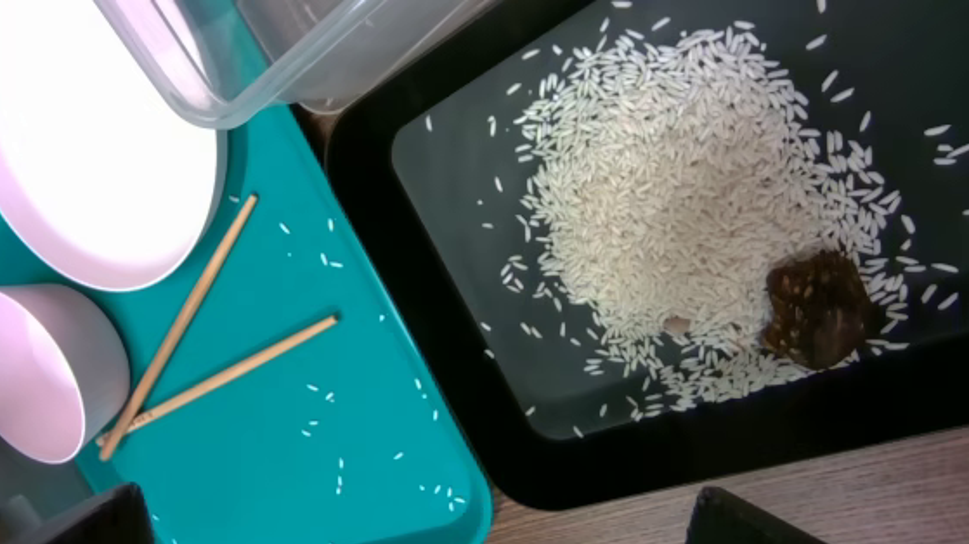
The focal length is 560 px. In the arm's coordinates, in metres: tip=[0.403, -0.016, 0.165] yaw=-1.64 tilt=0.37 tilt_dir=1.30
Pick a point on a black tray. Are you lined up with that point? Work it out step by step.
Black tray: pixel (877, 401)
Spot straight below the gripper: (557, 264)
Offset right in the image ≈ 0.123 m
Offset up in the image ≈ -0.039 m
Image right, in the arm's axes = (cos(yaw), sin(yaw)) = (cos(-1.64), sin(-1.64)) = (-0.069, -0.998)
Image up, in the arm's axes = (-sin(yaw), cos(yaw)) = (0.998, -0.069)
Move = offset right * image right + offset up * image up = 0.123 * (-0.069, -0.998) + (-0.039) * (0.998, -0.069) = (-0.047, -0.120) m
New position = tip + move = (0.403, -0.016) + (-0.047, -0.120) = (0.356, -0.136) m
Distance to move = sqrt((-0.047)^2 + (-0.120)^2) = 0.129 m
Lined up (within 0.02 m)? 0.129 >= 0.02, so no
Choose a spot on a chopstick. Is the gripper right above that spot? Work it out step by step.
Chopstick: pixel (210, 271)
Spot straight below the gripper: (557, 264)
Offset right in the image ≈ -0.185 m
Offset up in the image ≈ -0.023 m
Image right, in the arm's axes = (cos(yaw), sin(yaw)) = (cos(-1.64), sin(-1.64)) = (-0.069, -0.998)
Image up, in the arm's axes = (-sin(yaw), cos(yaw)) = (0.998, -0.069)
Move = offset right * image right + offset up * image up = -0.185 * (-0.069, -0.998) + (-0.023) * (0.998, -0.069) = (-0.010, 0.186) m
New position = tip + move = (0.403, -0.016) + (-0.010, 0.186) = (0.393, 0.170) m
Distance to move = sqrt((-0.010)^2 + 0.186^2) = 0.186 m
Lined up (within 0.02 m)? 0.186 >= 0.02, so no
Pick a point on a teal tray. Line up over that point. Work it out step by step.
Teal tray: pixel (260, 534)
Spot straight below the gripper: (557, 264)
Offset right in the image ≈ -0.176 m
Offset up in the image ≈ -0.207 m
Image right, in the arm's axes = (cos(yaw), sin(yaw)) = (cos(-1.64), sin(-1.64)) = (-0.069, -0.998)
Image up, in the arm's axes = (-sin(yaw), cos(yaw)) = (0.998, -0.069)
Move = offset right * image right + offset up * image up = -0.176 * (-0.069, -0.998) + (-0.207) * (0.998, -0.069) = (-0.194, 0.190) m
New position = tip + move = (0.403, -0.016) + (-0.194, 0.190) = (0.209, 0.174) m
Distance to move = sqrt((-0.194)^2 + 0.190^2) = 0.272 m
Lined up before moving (within 0.02 m)? 0.272 >= 0.02, so no
